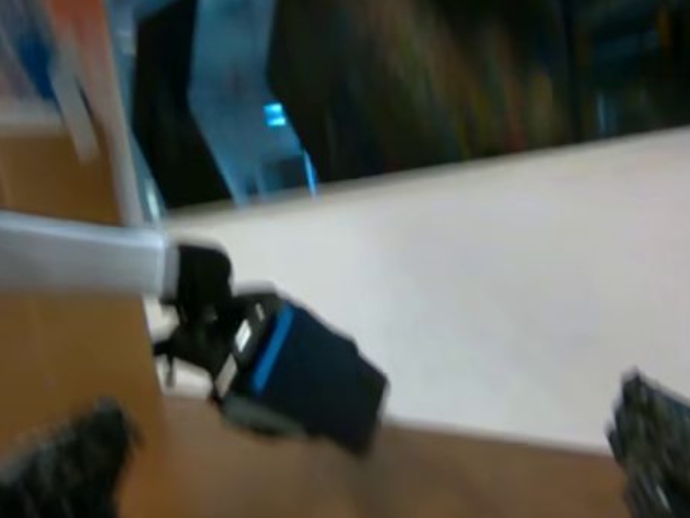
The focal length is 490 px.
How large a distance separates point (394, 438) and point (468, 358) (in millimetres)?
166

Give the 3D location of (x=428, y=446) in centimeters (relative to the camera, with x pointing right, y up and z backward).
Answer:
(11.9, -26.3, -69.0)

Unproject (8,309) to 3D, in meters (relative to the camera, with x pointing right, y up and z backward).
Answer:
(-0.635, -0.096, -0.932)

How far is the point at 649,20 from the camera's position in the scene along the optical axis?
1.849 ft

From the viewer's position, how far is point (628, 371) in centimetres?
57.2

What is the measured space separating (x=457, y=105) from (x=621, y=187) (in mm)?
256

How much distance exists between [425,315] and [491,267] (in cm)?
12.5

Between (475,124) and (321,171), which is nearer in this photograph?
(475,124)

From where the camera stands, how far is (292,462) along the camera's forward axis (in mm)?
704

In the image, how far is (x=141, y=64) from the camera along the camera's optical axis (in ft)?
3.637

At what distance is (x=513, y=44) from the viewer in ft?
2.128

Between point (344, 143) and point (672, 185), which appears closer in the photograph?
point (672, 185)

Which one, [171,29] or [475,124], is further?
[171,29]

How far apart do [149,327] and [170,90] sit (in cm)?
53.3

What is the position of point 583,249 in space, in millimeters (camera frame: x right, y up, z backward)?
(285, 12, -579)

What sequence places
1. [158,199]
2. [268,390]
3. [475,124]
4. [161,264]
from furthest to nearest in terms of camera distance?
[158,199], [475,124], [161,264], [268,390]

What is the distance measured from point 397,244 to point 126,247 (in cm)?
40.8

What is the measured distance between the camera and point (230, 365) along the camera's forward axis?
1.350 ft

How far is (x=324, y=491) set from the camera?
622 mm

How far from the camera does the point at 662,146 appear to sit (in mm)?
517

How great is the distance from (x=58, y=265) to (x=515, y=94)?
0.573 m

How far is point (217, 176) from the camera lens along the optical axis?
1011 mm

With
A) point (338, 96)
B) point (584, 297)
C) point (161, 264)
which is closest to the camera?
point (161, 264)
